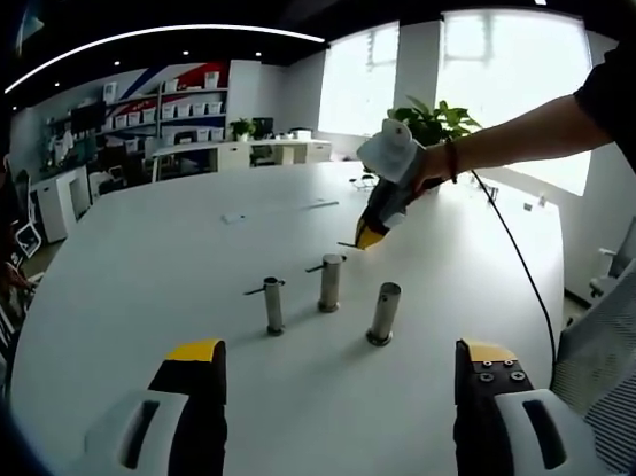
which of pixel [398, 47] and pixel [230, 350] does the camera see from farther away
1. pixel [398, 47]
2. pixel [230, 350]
1.
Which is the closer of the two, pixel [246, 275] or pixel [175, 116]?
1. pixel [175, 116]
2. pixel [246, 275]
2.
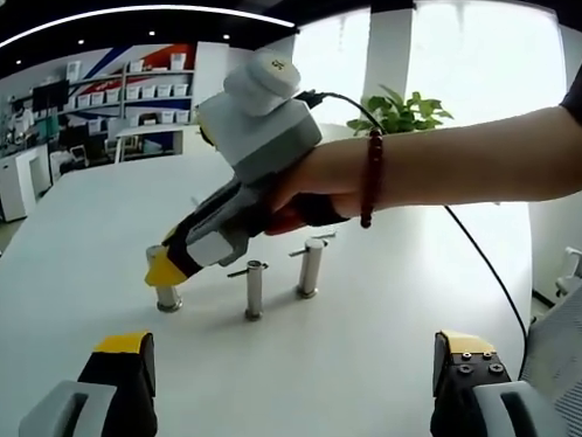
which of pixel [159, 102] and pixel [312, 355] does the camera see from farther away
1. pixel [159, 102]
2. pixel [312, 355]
1.
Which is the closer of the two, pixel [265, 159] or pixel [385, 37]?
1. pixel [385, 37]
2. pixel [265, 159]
2.
